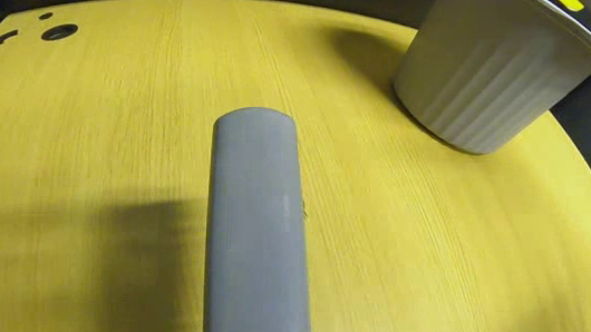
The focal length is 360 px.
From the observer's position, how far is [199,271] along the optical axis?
0.225 m

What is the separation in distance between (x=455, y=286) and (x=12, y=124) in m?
0.448

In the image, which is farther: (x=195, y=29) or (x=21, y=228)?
(x=195, y=29)

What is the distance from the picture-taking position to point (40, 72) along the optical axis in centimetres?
32.2

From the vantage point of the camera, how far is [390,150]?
366 millimetres

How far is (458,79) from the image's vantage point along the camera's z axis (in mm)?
344

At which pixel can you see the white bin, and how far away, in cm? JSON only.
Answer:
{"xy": [492, 67], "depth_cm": 30.7}

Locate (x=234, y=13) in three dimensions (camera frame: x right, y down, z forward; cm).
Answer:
(-8.2, -26.5, 48.9)

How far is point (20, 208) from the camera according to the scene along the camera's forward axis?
216mm

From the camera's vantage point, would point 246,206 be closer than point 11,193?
Yes

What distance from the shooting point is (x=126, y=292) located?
0.657 ft

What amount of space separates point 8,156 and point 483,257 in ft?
1.505

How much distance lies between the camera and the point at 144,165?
0.271 m

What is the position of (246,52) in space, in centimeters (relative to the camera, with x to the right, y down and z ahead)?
(-5.5, -16.0, 41.7)

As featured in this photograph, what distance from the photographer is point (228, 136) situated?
0.140 meters

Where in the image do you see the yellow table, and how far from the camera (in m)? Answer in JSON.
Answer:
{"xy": [28, 231], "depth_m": 0.207}

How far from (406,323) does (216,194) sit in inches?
8.11

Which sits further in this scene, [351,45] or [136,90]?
[351,45]

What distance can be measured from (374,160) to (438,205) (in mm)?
82
